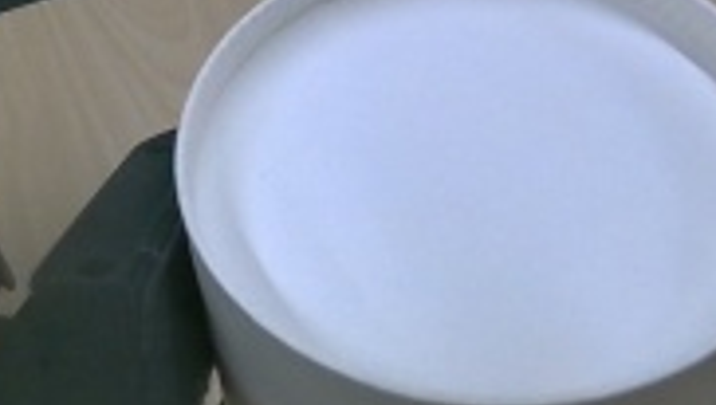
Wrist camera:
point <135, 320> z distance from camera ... 7.0 centimeters.
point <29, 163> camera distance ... 37.4 centimeters.
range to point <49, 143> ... 38.0 centimeters.
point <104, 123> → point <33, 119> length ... 3.4 centimeters.
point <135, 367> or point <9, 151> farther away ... Point <9, 151>.
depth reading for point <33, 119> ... 39.1 centimeters.
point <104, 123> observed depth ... 38.6 centimeters.
